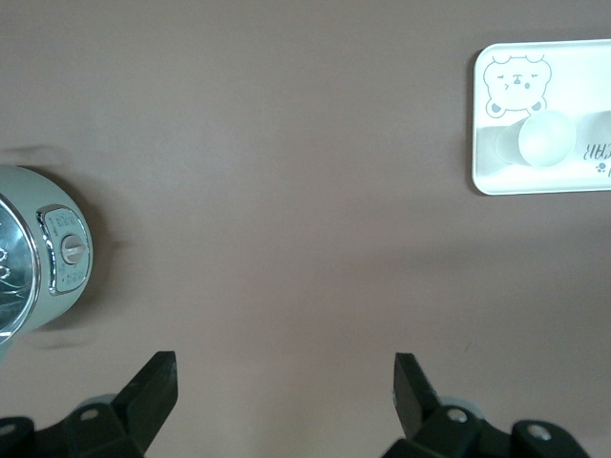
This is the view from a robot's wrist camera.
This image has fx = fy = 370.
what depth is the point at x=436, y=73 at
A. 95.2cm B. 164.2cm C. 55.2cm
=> C
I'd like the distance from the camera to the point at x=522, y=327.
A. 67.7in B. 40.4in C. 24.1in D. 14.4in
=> C
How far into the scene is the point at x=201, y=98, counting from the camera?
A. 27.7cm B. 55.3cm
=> B
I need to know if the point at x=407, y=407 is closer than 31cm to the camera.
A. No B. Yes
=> B
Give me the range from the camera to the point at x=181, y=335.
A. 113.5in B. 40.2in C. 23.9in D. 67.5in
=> C
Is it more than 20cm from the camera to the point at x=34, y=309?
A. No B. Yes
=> B
